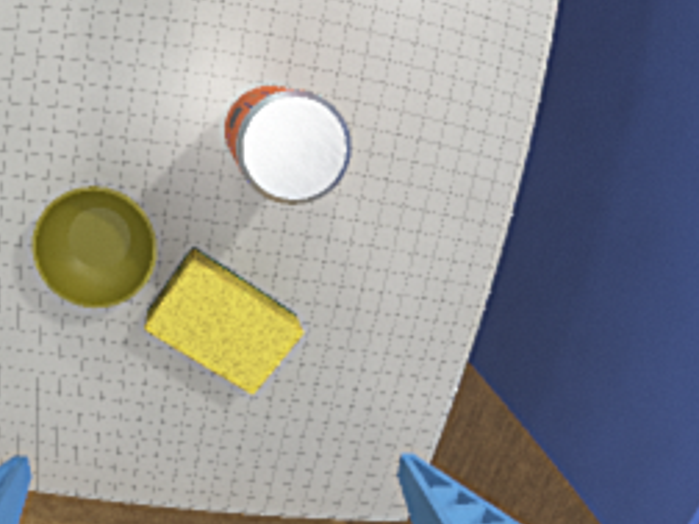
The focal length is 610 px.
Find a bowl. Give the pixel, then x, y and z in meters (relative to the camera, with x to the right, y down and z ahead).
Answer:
[95, 248], at (-0.193, -0.013, 0.440)

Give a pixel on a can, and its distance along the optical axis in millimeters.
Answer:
[287, 142], 337 millimeters

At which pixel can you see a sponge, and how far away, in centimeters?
(223,322), 45.1 centimeters

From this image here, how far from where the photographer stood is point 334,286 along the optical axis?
50.3 centimetres

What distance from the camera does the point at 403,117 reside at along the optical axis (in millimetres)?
475

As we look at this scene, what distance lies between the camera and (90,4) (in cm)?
39.0

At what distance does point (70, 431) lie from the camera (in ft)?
1.588

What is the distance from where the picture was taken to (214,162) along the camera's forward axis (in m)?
0.449

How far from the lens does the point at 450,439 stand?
5.201 ft

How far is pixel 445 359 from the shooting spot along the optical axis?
55.2 centimetres

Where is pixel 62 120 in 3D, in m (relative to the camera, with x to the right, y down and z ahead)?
(-0.206, -0.110, 0.410)

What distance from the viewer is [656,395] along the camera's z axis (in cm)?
67.0

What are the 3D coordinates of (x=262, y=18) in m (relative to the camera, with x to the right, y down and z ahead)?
(-0.058, -0.181, 0.426)
